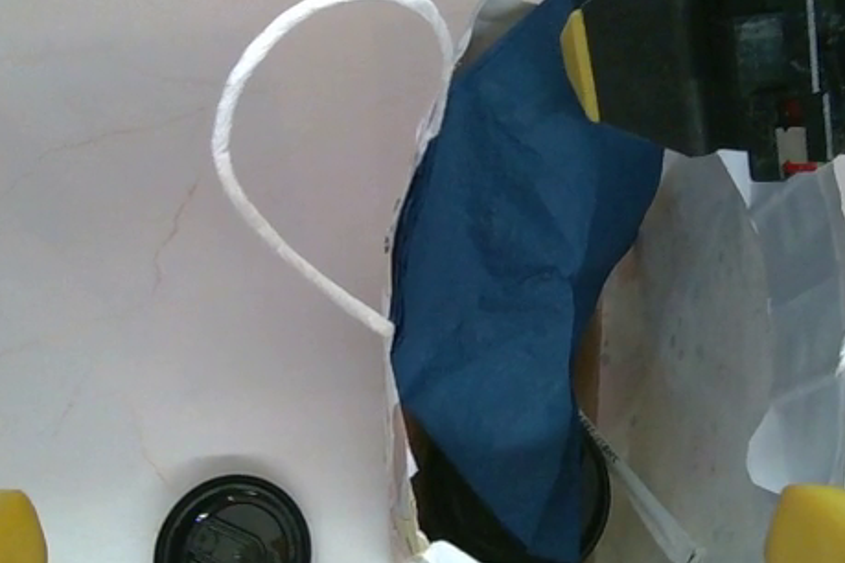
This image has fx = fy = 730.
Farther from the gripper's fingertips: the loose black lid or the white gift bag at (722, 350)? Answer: the loose black lid
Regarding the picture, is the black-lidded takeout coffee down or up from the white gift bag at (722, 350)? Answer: down
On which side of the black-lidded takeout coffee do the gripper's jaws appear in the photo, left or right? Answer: left
